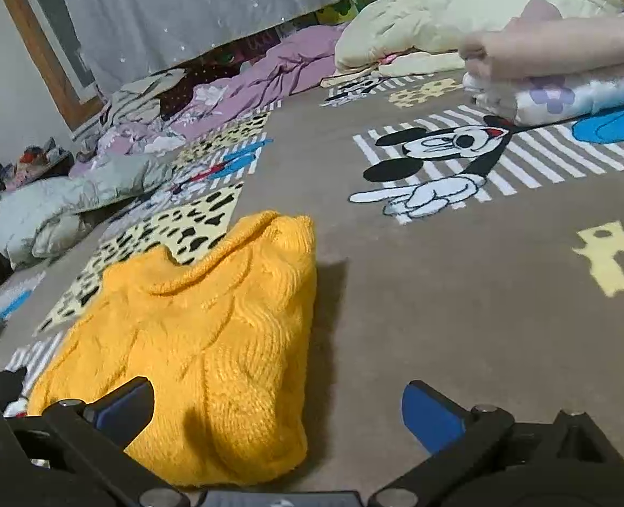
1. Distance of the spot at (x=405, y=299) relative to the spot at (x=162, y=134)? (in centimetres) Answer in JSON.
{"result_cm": 125.8}
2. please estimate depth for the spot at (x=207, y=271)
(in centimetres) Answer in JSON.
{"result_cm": 25.2}
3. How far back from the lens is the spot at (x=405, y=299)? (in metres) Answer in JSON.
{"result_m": 0.252}
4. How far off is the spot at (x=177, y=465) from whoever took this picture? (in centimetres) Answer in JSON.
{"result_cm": 15.2}
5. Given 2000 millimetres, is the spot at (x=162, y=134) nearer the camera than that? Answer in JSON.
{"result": true}
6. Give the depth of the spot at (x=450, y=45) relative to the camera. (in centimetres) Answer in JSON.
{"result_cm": 75.6}
